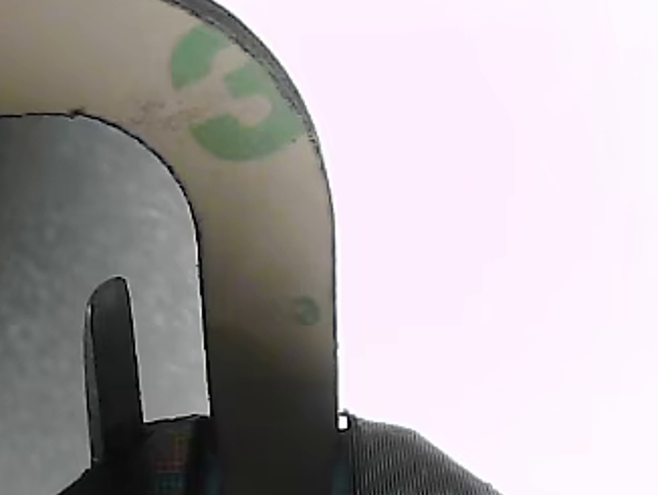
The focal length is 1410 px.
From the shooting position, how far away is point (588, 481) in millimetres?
220

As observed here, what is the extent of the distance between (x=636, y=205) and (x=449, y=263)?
0.095 ft

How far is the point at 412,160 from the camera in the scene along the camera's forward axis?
192mm

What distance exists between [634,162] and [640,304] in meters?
0.02

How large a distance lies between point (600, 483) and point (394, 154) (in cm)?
6.9

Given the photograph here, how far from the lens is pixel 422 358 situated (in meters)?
0.21

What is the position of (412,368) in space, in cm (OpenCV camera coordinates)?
(1.2, 1.8, 20.7)

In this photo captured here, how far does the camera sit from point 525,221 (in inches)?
7.82

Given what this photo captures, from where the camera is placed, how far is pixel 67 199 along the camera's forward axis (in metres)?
0.19

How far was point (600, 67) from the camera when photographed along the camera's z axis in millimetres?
189

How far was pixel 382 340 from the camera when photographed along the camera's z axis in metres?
0.20

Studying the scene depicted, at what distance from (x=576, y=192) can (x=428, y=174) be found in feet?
0.07

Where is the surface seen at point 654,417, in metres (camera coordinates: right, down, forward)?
(0.052, 0.027, 0.217)

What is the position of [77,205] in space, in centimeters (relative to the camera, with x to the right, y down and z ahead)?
(-3.4, -0.6, 18.6)

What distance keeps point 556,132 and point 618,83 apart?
1.1 cm

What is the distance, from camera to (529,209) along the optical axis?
0.20 m

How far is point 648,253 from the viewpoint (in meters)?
0.20
